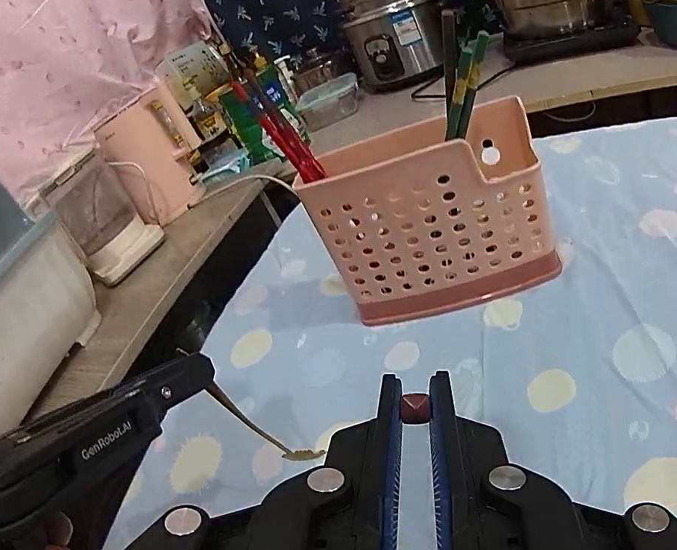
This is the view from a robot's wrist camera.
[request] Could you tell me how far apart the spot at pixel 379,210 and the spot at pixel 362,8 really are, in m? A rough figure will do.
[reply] about 0.78 meters
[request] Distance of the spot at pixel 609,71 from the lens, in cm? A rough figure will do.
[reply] about 62 centimeters
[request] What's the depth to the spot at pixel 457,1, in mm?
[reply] about 1071 millimeters
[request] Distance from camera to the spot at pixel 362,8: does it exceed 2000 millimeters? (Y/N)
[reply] N
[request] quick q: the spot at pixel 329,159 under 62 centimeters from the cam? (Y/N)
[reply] Y
